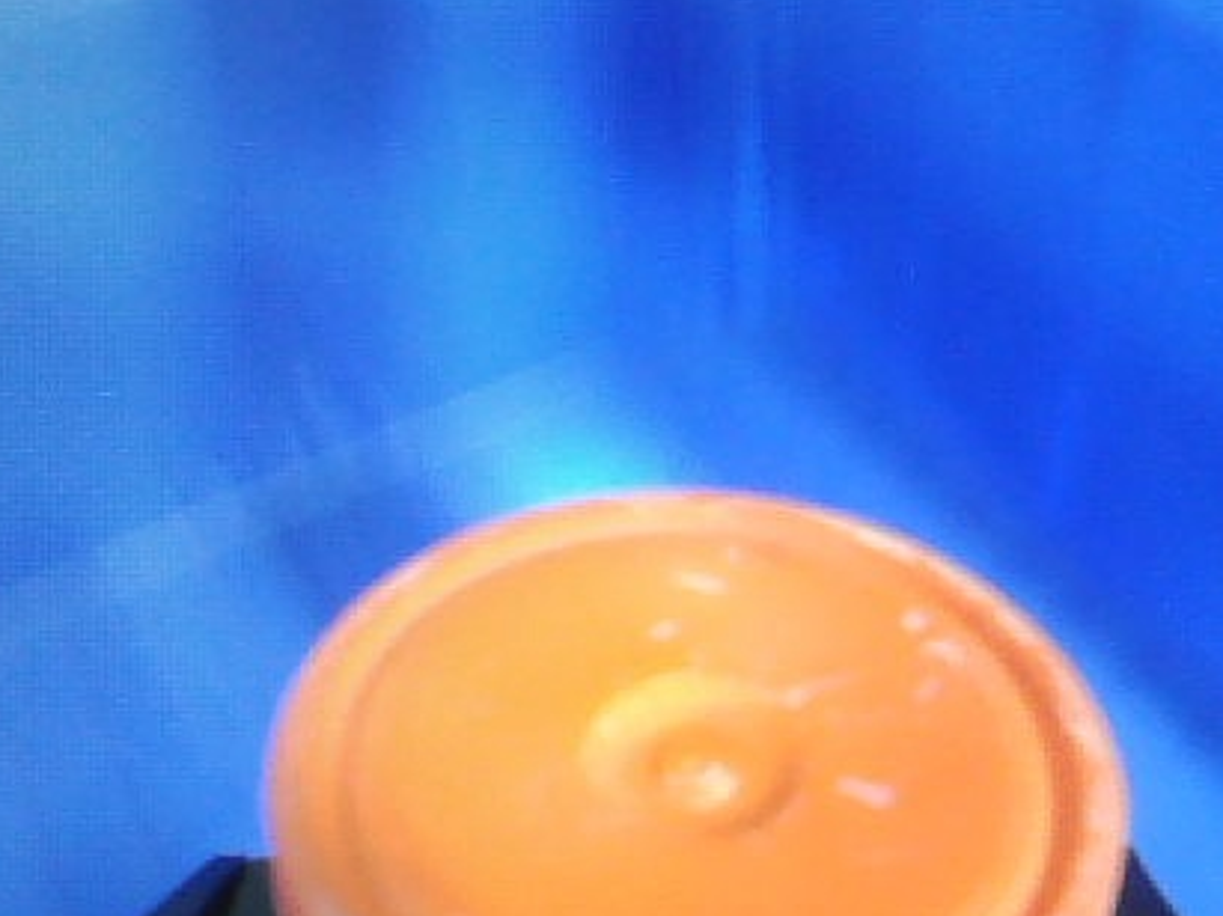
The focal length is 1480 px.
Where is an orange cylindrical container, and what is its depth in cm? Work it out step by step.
Pixel: (697, 816)
Endpoints: (278, 899), (1114, 899)
Apparent span = 1114 − 278 = 836 px
Actual span ≈ 4.4 cm
Depth = focal length × actual span / apparent span = 1480 × 4.4 / 836 = 7.8 cm
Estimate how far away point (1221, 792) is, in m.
0.32
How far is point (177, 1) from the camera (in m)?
0.32
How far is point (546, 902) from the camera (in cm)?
7.6
